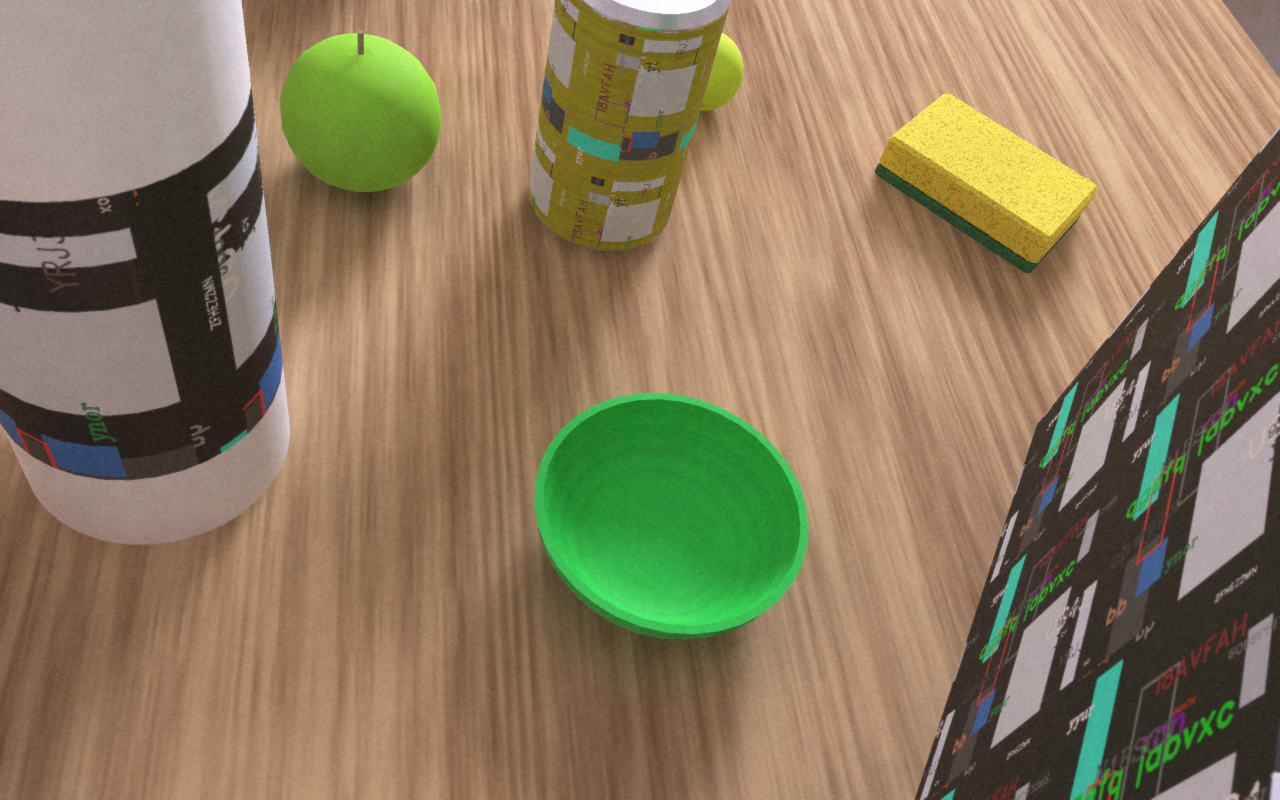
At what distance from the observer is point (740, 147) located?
55.0 centimetres

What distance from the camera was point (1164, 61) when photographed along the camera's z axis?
0.680 meters

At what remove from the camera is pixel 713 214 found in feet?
1.690

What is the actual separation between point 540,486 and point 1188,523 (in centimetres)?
19.9

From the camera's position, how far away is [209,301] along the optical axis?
0.294m

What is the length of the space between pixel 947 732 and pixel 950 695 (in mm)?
23

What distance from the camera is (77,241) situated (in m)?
0.254

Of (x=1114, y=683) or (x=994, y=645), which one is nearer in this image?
(x=1114, y=683)

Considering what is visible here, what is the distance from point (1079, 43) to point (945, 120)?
185mm

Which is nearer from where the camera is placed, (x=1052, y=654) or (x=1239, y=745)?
(x=1239, y=745)

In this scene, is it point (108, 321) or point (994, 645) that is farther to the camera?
point (994, 645)

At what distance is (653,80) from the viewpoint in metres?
0.410

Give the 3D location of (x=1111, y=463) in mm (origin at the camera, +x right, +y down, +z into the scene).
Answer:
(146, 20, 336)

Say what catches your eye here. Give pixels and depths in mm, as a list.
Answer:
- sponge (985, 181): 530 mm

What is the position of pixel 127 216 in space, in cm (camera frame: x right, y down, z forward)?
(-12.0, -4.3, 25.5)

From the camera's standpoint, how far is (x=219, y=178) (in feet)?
0.887

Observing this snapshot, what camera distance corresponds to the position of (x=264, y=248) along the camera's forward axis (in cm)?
31.5

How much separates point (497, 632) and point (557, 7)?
0.766 feet
